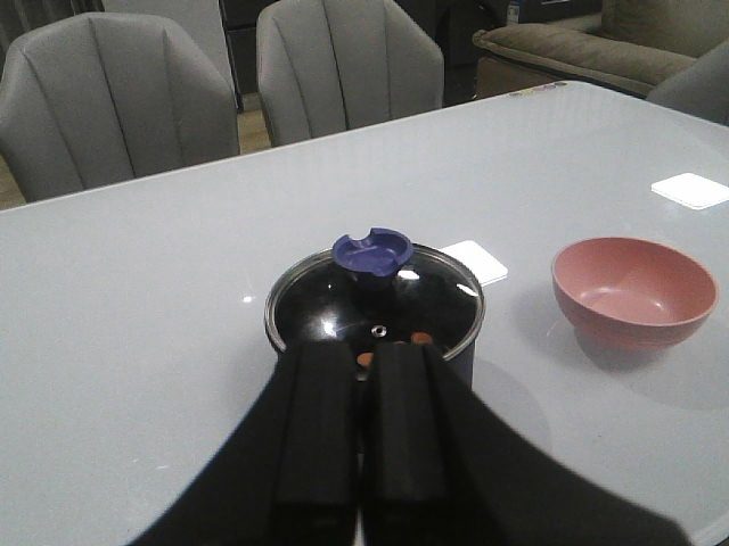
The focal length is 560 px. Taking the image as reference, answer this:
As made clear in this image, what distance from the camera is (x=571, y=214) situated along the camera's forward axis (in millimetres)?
696

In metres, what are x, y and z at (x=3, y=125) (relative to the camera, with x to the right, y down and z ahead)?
(-0.671, -0.227, 1.045)

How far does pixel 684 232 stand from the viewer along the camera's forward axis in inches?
25.39

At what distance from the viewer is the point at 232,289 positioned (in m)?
0.611

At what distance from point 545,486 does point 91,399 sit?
50.5 centimetres

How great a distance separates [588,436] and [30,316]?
1.817 feet

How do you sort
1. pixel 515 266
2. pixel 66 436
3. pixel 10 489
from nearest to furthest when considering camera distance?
pixel 10 489, pixel 66 436, pixel 515 266

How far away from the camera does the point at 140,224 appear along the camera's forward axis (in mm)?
747

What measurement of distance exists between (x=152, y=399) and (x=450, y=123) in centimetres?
69.7

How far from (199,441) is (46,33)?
41.03 inches

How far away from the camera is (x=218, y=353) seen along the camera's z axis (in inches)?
20.80

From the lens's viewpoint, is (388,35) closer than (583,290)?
No

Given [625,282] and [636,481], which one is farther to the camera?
[625,282]

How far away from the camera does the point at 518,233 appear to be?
0.665 m

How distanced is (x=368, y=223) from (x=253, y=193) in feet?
0.639

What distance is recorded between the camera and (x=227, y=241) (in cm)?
69.7

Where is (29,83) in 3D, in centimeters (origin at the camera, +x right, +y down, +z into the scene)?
(-65.3, -31.9, 109.3)

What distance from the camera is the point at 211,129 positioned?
1224 millimetres

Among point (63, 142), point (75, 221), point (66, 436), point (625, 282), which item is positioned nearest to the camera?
point (66, 436)

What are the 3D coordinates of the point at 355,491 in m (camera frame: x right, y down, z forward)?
(-0.001, 0.033, 0.076)

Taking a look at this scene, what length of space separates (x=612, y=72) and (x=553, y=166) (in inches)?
29.95

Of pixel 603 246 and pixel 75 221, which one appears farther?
pixel 75 221

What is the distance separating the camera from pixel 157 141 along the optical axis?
1.245 metres
